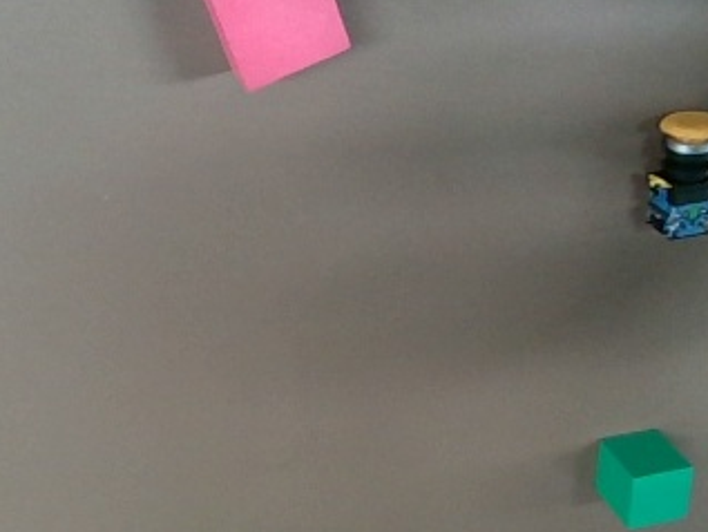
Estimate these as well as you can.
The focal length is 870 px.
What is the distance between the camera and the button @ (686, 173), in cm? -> Depth: 57.4 centimeters.
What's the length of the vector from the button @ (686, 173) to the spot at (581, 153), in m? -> ~0.067 meters
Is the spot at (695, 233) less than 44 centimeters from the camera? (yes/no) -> no
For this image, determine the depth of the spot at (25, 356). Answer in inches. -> About 21.2 inches.
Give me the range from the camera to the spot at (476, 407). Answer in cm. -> That's 64.4 centimeters.
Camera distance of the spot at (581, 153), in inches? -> The spot at (581, 153) sits about 22.8 inches away.
